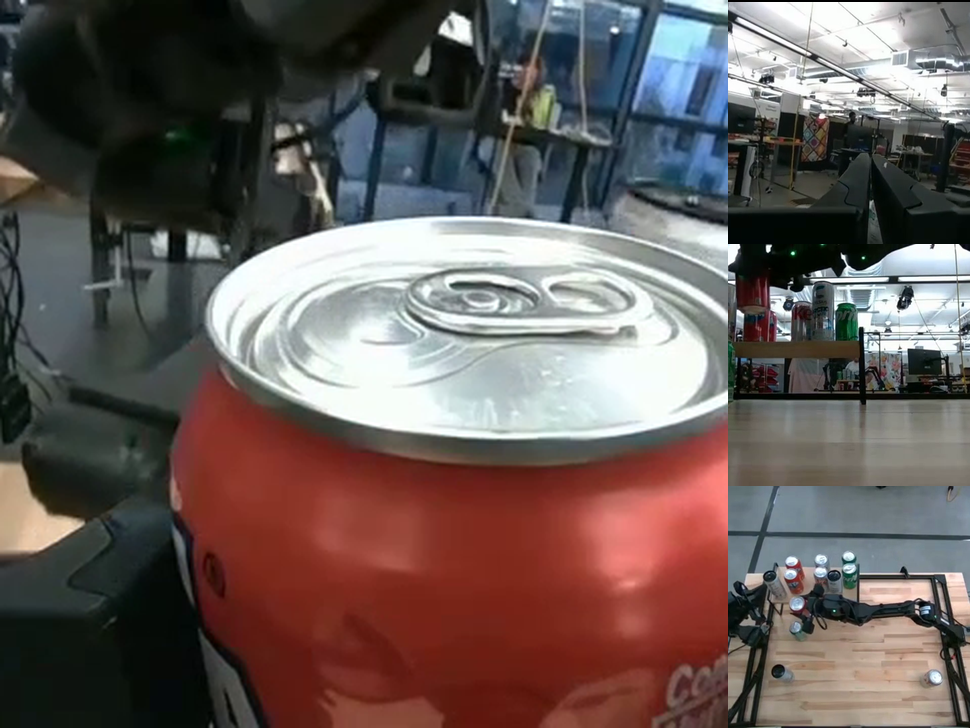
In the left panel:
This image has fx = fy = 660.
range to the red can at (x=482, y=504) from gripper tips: 2 in.
